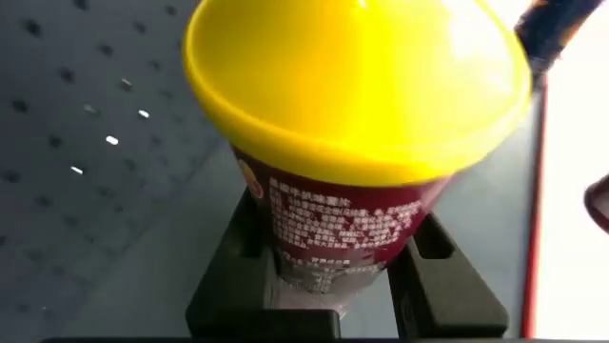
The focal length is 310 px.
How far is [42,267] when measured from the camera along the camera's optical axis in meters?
0.184

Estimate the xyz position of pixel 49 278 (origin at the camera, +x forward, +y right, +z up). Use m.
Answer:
(0.191, -0.154, -0.061)

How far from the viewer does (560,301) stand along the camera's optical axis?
0.788 ft

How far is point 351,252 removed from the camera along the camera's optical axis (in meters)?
0.067

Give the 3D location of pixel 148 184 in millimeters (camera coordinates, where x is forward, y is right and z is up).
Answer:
(235, -115, -5)

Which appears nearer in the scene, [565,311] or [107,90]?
[107,90]

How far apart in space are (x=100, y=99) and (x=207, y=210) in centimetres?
11.5

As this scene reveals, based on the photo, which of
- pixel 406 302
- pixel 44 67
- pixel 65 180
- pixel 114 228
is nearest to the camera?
pixel 406 302

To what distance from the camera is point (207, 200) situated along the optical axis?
26.5cm

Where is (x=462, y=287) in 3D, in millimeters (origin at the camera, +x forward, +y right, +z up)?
(72, 38, -25)

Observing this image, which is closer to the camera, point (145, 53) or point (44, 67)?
point (44, 67)

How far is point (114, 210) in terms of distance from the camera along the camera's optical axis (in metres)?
0.217

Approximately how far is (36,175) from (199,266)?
0.116 metres

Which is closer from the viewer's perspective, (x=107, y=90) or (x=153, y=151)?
(x=107, y=90)

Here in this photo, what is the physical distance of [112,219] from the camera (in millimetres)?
218

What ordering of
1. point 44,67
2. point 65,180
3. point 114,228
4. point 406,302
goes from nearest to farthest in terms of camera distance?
point 406,302
point 44,67
point 65,180
point 114,228

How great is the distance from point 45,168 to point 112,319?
113 mm

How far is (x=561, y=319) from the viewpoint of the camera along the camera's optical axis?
23.3 centimetres

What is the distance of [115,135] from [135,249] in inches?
3.68

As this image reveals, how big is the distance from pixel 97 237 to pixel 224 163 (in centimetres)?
11.5

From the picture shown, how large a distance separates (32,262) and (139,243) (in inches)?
2.74

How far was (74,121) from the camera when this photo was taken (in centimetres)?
16.9

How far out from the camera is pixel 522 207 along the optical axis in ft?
0.878
